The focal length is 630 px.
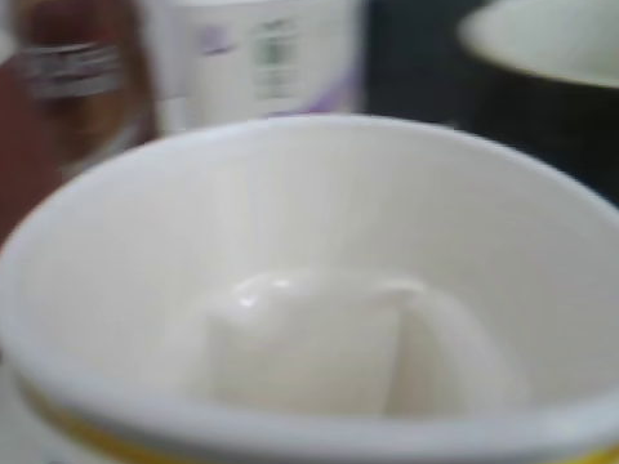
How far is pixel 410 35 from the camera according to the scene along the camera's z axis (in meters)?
0.286

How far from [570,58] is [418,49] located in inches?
4.19

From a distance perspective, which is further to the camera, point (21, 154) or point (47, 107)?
point (47, 107)

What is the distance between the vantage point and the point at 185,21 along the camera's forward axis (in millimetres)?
186

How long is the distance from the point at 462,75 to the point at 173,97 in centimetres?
23.3

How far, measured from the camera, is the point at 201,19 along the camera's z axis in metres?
0.183

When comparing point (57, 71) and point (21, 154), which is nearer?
point (21, 154)

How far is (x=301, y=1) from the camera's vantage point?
18.3 centimetres

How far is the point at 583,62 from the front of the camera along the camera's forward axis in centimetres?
19.2

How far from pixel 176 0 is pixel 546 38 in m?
0.110

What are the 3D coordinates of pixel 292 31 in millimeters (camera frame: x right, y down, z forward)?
(-5, -60, 187)

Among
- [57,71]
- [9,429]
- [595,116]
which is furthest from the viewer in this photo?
[57,71]

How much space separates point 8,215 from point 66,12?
104 millimetres

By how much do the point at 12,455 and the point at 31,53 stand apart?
6.13 inches

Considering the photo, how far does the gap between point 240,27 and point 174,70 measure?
0.205 meters

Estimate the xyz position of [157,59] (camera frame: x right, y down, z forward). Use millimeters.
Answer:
(-87, -99, 364)

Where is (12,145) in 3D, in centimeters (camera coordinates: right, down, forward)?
(-8.3, -2.4, 17.8)

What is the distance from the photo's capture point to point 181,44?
19.1cm

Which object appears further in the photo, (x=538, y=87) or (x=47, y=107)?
(x=47, y=107)

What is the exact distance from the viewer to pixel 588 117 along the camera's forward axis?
0.438 feet

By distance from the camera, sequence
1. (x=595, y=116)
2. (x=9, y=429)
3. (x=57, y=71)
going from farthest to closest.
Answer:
(x=57, y=71)
(x=9, y=429)
(x=595, y=116)

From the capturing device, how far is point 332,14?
0.190 m

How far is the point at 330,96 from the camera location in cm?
20.2
